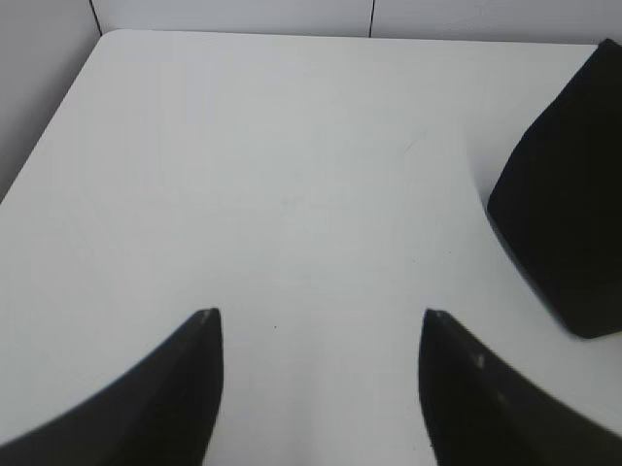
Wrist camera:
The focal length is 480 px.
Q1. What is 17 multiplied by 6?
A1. 102

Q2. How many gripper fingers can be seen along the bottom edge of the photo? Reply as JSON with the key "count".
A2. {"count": 2}

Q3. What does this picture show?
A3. It shows a mostly bare white surface with a black object cut off by the right edge, seen from just above a gripper.

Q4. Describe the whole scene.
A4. A plain white surface fills most of the view, with thin dark seams near its top and left edges. A black object with straight edges is partly in view on the right. Blurry dark gripper fingers reach in from the bottom.

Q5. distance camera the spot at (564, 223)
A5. 38.8 centimeters

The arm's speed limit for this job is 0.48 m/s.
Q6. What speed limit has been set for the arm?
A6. 0.48 m/s

